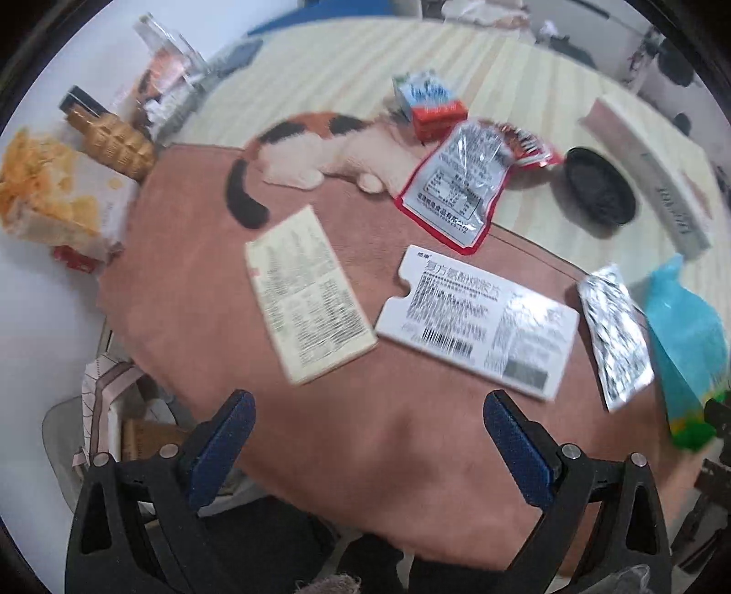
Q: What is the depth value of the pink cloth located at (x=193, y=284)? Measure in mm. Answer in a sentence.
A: Relative to the camera, the pink cloth located at (x=193, y=284) sits at a depth of 268 mm.
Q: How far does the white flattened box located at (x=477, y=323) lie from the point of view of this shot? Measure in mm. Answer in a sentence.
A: The white flattened box located at (x=477, y=323) lies at roughly 206 mm from the camera.
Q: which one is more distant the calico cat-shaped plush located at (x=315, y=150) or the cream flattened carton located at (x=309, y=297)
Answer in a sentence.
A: Of the calico cat-shaped plush located at (x=315, y=150) and the cream flattened carton located at (x=309, y=297), the one farther from the camera is the calico cat-shaped plush.
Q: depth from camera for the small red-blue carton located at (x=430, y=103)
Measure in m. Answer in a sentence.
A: Along the camera's viewing axis, the small red-blue carton located at (x=430, y=103) is 0.232 m out.
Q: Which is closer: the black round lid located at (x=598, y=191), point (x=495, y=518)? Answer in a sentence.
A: For the black round lid located at (x=598, y=191) versus point (x=495, y=518), closer to the camera is point (x=495, y=518).
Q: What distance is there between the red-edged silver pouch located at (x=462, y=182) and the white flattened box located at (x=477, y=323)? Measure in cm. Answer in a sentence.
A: The red-edged silver pouch located at (x=462, y=182) and the white flattened box located at (x=477, y=323) sit about 12.9 cm from each other.
